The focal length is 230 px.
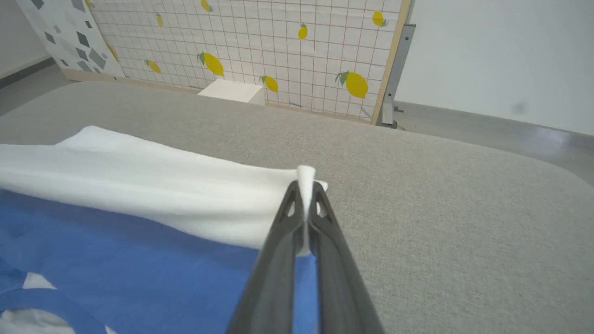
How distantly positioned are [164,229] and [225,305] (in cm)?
10.2

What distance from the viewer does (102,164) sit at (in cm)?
22.9

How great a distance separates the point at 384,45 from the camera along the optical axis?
708 millimetres

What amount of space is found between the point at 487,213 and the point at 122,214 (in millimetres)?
396

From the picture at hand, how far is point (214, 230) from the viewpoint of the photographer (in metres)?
0.176

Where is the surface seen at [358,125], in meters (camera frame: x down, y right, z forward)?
(-0.069, 0.103, 0.383)

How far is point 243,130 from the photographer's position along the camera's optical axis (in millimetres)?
356

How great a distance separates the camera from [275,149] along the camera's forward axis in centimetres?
32.0

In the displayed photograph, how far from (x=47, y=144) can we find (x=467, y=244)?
1.864 feet

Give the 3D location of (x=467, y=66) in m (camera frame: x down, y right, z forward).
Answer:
(-0.370, 0.624, 0.823)

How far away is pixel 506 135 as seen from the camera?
0.938 meters

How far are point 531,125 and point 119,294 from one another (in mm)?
1318

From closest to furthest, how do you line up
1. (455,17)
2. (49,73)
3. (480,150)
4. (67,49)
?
(480,150) < (455,17) < (67,49) < (49,73)

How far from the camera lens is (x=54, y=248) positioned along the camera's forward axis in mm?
210

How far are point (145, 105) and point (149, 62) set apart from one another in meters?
0.857

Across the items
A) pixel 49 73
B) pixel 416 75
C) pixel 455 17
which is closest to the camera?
pixel 455 17

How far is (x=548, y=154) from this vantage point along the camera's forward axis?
2.809 feet

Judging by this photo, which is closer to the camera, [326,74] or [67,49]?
[326,74]

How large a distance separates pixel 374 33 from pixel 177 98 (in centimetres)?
60.0

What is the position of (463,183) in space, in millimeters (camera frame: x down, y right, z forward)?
(20, 207, 282)

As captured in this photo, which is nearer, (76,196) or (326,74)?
(76,196)

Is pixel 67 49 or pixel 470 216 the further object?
pixel 67 49

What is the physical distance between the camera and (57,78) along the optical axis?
53.80 inches
